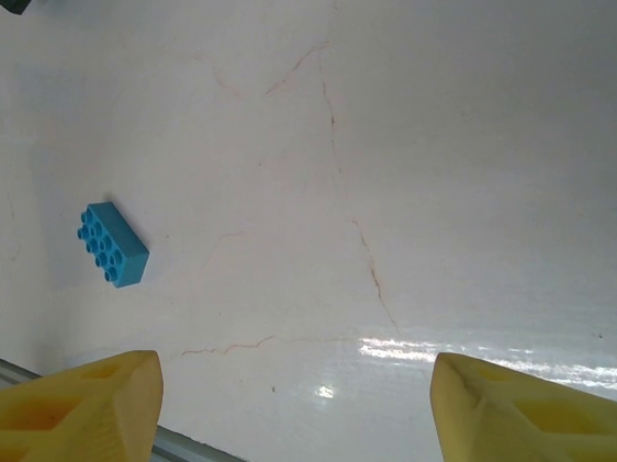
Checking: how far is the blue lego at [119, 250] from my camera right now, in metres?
about 0.307 metres
